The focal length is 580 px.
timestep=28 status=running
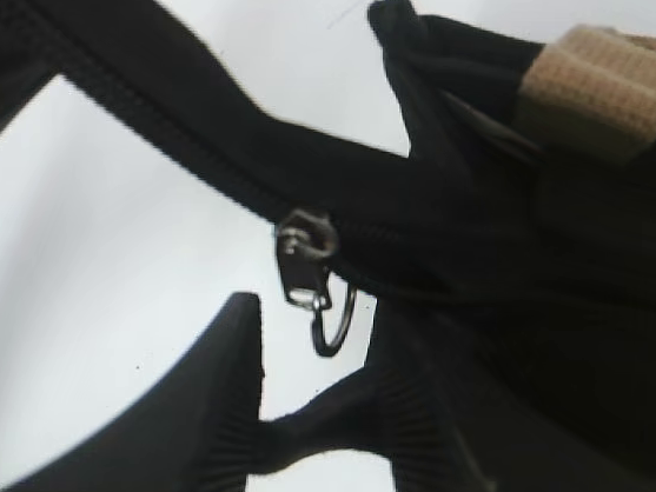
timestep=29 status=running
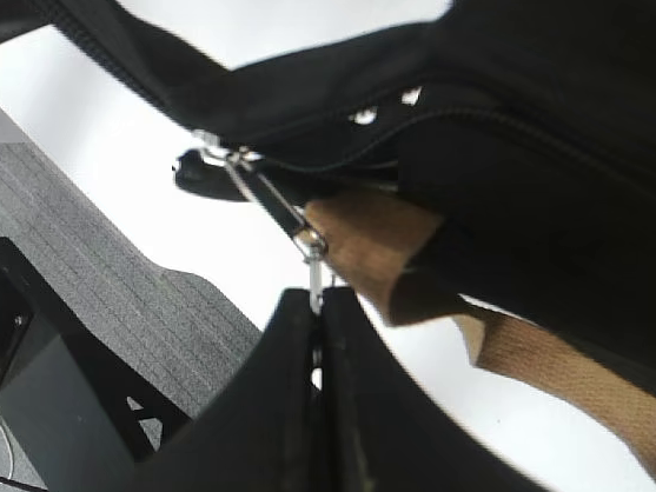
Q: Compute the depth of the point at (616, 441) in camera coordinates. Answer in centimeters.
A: Approx. 28.3 centimeters.
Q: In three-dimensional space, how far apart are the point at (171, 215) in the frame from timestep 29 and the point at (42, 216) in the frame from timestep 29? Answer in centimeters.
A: Approx. 125.9 centimeters.
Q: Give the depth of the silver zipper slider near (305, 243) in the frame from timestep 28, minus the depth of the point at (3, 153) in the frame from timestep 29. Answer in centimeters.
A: -143.4 centimeters.
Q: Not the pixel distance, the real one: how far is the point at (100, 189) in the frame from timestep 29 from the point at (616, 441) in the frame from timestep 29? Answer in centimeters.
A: Approx. 38.6 centimeters.
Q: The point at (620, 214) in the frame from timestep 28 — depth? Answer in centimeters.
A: Approx. 11.4 centimeters.
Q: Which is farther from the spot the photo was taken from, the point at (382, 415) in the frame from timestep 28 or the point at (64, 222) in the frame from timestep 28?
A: The point at (64, 222) in the frame from timestep 28.
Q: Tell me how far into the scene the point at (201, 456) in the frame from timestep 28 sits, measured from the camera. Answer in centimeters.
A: Approx. 6.8 centimeters.
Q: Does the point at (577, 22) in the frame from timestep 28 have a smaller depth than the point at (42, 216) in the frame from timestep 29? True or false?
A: True.
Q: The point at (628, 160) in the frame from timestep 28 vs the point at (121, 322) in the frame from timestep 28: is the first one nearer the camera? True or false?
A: True.
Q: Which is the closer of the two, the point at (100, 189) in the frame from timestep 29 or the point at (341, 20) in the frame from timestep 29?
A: The point at (341, 20) in the frame from timestep 29.
